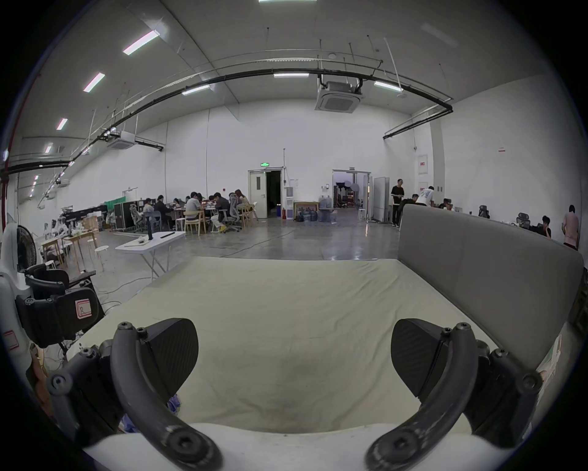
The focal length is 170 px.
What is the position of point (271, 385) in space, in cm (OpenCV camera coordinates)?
(-7.2, 48.0, 42.2)

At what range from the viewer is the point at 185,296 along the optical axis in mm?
880

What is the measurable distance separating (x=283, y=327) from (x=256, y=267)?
0.701m

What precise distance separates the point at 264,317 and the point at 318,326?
0.842ft

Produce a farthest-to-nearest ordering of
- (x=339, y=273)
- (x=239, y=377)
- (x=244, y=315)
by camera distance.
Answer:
(x=339, y=273)
(x=244, y=315)
(x=239, y=377)

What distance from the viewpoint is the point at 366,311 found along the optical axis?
0.786 meters

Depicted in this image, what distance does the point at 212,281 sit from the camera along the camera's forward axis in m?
1.084

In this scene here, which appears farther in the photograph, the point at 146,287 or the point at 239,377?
the point at 146,287

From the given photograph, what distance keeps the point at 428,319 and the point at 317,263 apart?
0.940 metres

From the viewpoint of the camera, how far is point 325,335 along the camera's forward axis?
2.132 feet

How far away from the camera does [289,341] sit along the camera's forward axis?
0.626 m

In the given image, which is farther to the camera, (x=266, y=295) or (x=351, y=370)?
(x=266, y=295)

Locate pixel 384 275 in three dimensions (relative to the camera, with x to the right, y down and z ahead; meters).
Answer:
(0.664, 0.289, 1.148)

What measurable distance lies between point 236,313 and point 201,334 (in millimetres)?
214

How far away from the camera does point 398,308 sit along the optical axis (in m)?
0.775

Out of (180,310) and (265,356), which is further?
(180,310)

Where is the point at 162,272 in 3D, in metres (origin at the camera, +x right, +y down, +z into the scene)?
(-1.072, 0.295, 1.133)

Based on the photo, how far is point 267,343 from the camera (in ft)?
2.000

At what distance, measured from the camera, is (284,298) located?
929 millimetres

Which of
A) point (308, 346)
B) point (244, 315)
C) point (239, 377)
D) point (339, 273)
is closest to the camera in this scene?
point (239, 377)

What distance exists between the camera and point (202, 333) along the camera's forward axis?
62.0 cm

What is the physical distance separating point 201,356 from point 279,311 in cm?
43.6

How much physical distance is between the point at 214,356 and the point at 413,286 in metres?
1.190
